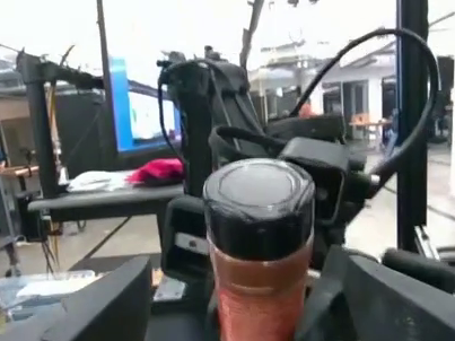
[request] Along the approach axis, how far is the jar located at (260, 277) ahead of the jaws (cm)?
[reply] About 2.9 centimetres.
